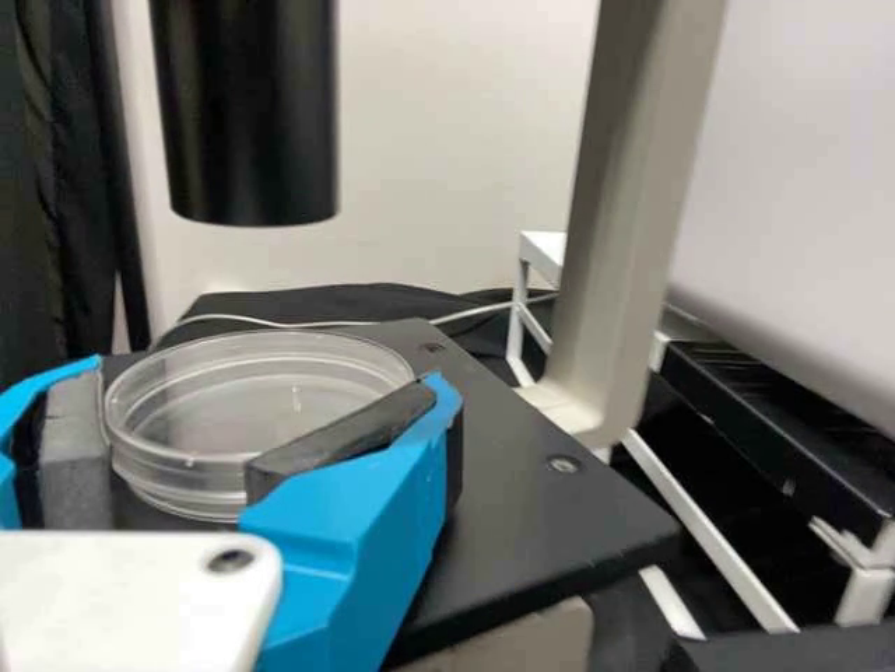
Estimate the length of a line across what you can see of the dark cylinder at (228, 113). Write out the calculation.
Actual size ≈ 4.3 cm
Edges: (161, 113), (334, 113)
Size in the image = 334 − 161 = 173 px
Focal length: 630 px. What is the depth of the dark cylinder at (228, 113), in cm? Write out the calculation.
Distance from the camera = focal length × actual size / size in the image = 630 × 4.3 / 173 = 15.7 cm
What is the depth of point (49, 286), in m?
0.823
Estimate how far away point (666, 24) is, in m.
0.206
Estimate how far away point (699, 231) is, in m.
0.367
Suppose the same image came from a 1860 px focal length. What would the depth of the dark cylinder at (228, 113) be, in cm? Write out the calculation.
Distance from the camera = focal length × actual size / size in the image = 1860 × 4.3 / 173 = 46.2 cm
